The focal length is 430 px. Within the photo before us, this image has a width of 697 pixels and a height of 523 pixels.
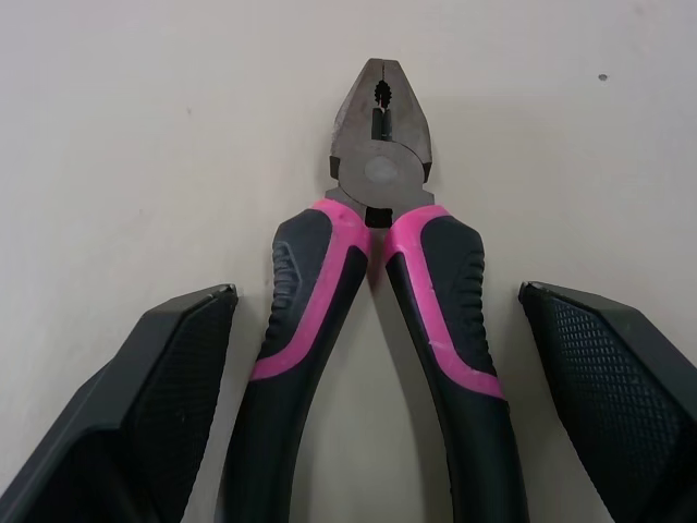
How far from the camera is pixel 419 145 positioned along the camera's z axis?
0.359 ft

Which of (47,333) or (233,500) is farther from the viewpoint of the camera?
(47,333)

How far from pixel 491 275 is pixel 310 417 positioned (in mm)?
56

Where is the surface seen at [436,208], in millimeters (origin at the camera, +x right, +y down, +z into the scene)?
(20, -12, 95)

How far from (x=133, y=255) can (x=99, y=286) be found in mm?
10

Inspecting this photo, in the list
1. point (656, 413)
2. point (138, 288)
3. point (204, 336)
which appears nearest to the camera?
point (656, 413)

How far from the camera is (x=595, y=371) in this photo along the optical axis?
7.1cm

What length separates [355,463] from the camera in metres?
0.087

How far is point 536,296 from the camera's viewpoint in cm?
8.7

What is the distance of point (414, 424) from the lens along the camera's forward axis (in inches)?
3.58

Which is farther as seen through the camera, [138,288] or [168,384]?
[138,288]

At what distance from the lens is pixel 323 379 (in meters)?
0.095

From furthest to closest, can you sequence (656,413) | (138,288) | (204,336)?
(138,288) → (204,336) → (656,413)

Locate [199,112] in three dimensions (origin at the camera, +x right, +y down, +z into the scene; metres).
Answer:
(-0.043, -0.044, 0.126)

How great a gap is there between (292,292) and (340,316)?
1.1 cm

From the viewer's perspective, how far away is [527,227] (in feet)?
0.368

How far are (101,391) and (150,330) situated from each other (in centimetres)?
1.2

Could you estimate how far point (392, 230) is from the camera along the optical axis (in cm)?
9.3

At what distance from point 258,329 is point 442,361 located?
0.044 metres

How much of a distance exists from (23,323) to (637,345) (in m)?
0.122

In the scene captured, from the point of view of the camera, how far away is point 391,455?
8.8 centimetres

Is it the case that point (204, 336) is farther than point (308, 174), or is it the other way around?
point (308, 174)

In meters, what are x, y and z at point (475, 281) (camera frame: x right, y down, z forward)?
(0.027, 0.004, 0.087)
